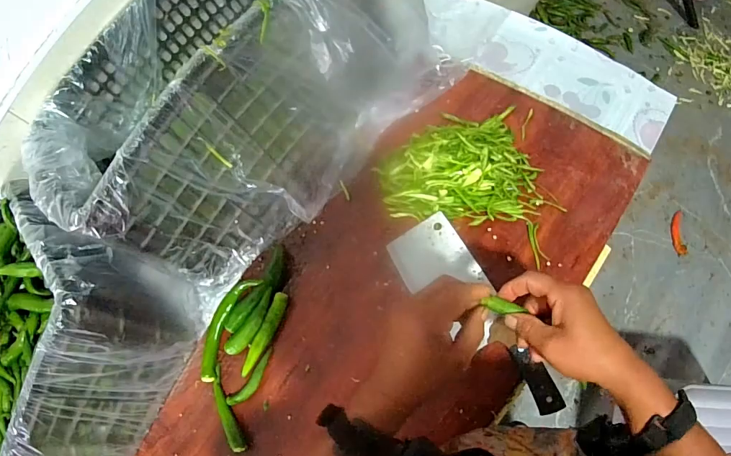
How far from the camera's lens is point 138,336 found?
0.514 meters

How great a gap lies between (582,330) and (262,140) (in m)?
0.438

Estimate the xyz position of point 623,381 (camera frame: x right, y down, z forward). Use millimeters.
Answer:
(199, 110, 284)

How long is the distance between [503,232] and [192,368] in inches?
18.63

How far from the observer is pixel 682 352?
0.983 m

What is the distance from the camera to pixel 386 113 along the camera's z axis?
0.634 metres

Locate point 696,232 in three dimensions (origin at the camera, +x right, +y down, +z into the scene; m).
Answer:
(1.019, -0.039, 1.103)

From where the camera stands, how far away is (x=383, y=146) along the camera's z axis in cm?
63.3

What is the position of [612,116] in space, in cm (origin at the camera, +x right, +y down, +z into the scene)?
(35.3, -18.2, 56.7)

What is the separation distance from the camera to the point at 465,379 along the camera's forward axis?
1.592 ft

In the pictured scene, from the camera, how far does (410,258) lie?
55.8cm

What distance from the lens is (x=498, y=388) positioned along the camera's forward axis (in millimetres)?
473

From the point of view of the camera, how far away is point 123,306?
0.477m

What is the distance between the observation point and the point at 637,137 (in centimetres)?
54.7

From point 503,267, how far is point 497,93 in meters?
0.269
